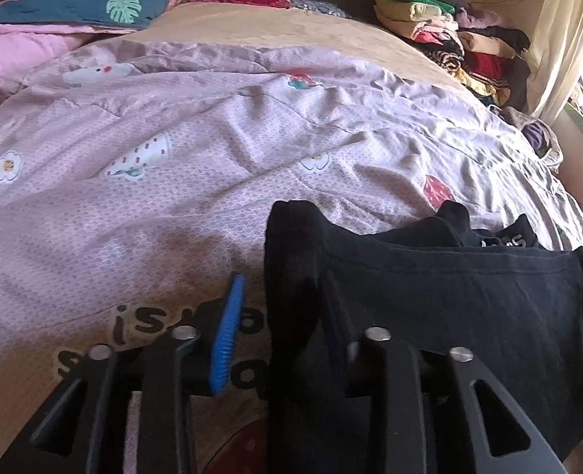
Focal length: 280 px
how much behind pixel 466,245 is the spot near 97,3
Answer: That's about 16.2 cm.
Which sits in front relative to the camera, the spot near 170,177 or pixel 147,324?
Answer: Pretty sure it's pixel 147,324.
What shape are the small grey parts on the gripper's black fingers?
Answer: They are small and rounded, like short knobs.
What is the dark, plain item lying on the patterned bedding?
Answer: A black garment
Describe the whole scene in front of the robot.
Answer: A black garment lies on a bed covered with pale, wrinkled, patterned fabric, with the black gripper fingers in the foreground. Stacks of folded cloth in several colours sit in the background at the upper right, and part of another patterned piece of bedding shows at the upper left.
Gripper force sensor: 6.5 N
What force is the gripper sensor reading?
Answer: 6.5 N
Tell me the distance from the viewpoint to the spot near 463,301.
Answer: Estimated at 15.6 cm.
